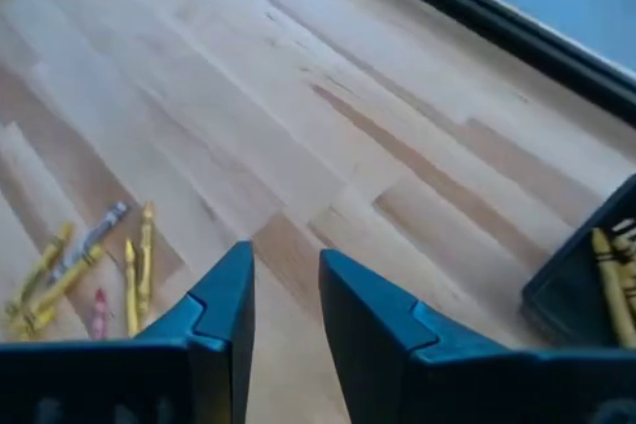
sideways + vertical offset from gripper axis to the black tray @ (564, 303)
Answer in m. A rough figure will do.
To center the black tray @ (564, 303) on the tool axis, the gripper moves 0.19 m to the right and 0.11 m down.
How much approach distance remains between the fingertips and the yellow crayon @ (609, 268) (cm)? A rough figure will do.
14 cm.
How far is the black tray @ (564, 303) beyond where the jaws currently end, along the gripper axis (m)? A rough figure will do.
0.13 m forward.
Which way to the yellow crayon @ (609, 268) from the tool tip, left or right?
Hmm, right.
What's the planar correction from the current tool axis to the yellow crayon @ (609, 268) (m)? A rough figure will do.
Go 0.22 m to the right and 0.09 m down.
